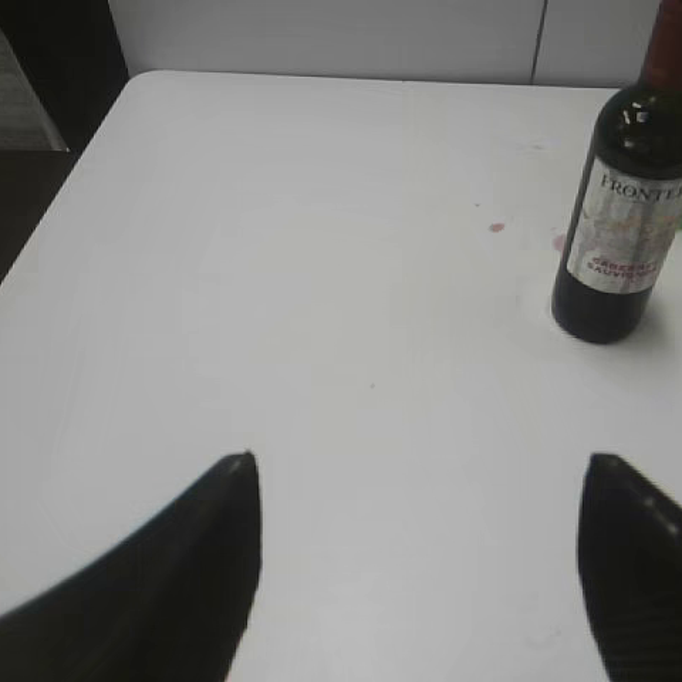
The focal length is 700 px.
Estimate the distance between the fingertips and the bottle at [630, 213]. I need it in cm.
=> 29.2
